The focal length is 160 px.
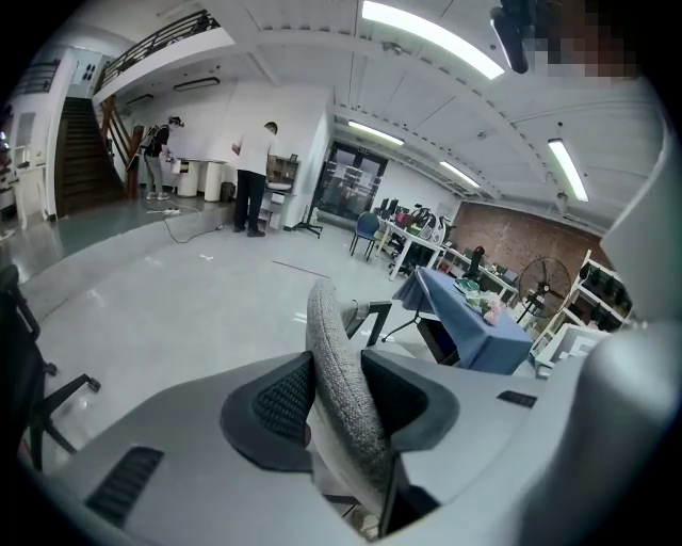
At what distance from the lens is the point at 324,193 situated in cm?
484.4

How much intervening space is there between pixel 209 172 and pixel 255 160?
1160mm

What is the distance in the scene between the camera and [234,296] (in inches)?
42.95

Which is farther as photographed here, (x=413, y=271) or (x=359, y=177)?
(x=359, y=177)

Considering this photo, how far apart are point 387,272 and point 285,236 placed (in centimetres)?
184.7

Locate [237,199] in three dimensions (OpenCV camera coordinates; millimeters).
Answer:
(-1465, -1083, 2017)

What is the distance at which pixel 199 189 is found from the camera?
8.129 feet

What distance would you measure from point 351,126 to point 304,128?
1674 millimetres

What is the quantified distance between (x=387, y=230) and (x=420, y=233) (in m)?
1.20

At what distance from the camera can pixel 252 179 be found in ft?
6.17

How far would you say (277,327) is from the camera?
0.99 metres

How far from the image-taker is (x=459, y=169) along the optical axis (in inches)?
115.74

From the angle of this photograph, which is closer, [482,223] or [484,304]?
[484,304]

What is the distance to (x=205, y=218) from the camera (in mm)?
1783

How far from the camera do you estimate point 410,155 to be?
3.44 meters

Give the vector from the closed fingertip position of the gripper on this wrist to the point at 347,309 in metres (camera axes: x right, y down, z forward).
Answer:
(0.016, 0.030, 0.254)

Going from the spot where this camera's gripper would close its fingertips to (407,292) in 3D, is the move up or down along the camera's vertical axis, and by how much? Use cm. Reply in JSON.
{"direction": "down", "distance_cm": 7.7}

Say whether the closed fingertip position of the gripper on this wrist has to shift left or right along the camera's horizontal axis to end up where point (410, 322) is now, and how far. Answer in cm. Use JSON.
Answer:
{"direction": "right", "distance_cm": 49.7}

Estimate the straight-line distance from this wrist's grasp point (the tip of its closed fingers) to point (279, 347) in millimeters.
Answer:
920

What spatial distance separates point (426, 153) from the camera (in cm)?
311.7

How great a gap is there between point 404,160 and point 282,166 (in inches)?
141.11

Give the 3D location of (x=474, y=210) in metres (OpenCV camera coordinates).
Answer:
(4.354, -2.005, 3.997)

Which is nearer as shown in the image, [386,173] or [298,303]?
[298,303]

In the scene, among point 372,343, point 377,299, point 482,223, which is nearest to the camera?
point 372,343

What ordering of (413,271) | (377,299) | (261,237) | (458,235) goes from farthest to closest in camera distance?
(458,235), (261,237), (377,299), (413,271)

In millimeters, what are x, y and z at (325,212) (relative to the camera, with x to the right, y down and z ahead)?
(-387, -2019, 5112)

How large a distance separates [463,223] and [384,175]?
3.03 metres
